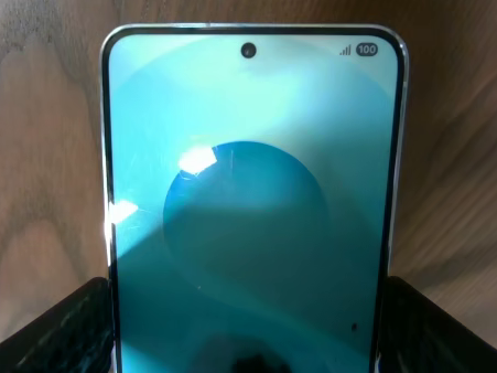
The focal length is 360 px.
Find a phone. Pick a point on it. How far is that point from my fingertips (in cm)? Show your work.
Where the fingertips would meet: pixel (236, 301), depth ≈ 9.5 cm
Phone: pixel (252, 109), depth ≈ 7.9 cm
Forward = object depth - fingertip depth = 7.9 - 9.5 = -1.6 cm
Right of the fingertips ≈ 0.4 cm
Down from the fingertips ≈ -4.8 cm
Straight-line distance = sqrt(forward^2 + right^2 + down^2) = sqrt((-1.6)^2 + 0.4^2 + (-4.8)^2) = 5.1 cm
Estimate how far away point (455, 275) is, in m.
0.28
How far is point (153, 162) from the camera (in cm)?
8.3
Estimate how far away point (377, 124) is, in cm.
7.9
